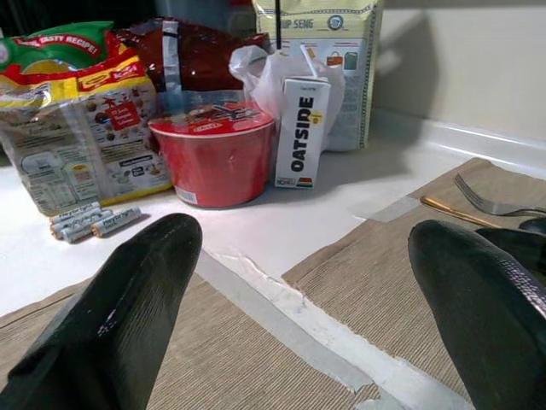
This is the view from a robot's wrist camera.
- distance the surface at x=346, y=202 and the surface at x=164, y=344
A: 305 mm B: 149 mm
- A
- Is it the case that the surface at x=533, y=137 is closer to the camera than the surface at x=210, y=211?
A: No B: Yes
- A
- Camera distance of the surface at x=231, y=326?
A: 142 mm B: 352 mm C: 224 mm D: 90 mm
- C
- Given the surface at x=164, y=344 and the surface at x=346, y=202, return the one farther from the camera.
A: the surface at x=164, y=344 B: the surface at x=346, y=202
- B
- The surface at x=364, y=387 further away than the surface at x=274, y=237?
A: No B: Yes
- A
